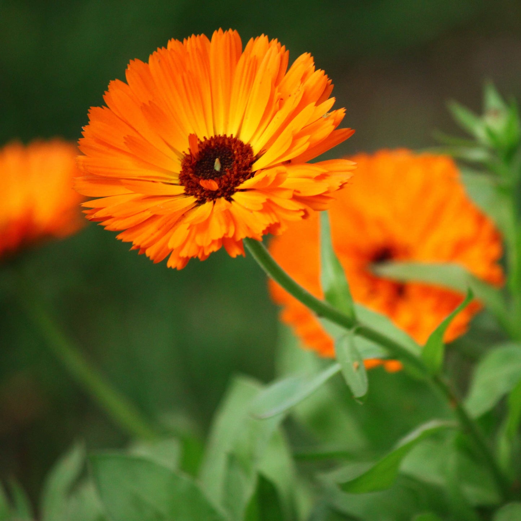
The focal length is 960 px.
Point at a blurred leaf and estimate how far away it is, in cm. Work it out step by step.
Pixel: (446, 281)
Edge pixels: (375, 266), (502, 298)
Size in the image = √((502 − 375)² + (298 − 266)²) = 131 px
Real size ≈ 3.4 cm
Depth = focal length × real size ÷ size in the image = 960 × 3.4 ÷ 131 = 24.9 cm
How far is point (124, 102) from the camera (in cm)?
19.7
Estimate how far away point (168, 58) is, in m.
0.197
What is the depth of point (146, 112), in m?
0.199
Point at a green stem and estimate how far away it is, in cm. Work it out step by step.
Pixel: (386, 344)
Edge pixels: (247, 238), (509, 486)
Size in the image = √((509 − 247)² + (486 − 238)²) = 361 px
Real size ≈ 7.7 cm
Depth = focal length × real size ÷ size in the image = 960 × 7.7 ÷ 361 = 20.5 cm
